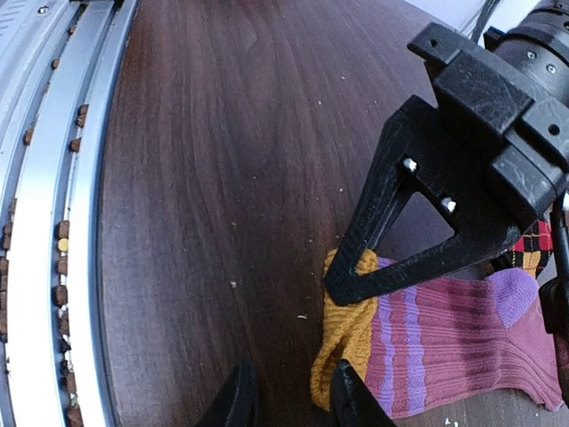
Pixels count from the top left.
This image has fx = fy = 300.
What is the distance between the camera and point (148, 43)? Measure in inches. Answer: approx. 6.7 in
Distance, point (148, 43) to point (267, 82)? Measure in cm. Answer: approx. 9.0 cm
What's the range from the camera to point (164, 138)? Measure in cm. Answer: approx. 14.3 cm
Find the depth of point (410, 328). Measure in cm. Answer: approx. 14.0 cm
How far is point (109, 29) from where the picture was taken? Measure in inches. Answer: approx. 6.5 in
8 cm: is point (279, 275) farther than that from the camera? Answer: yes
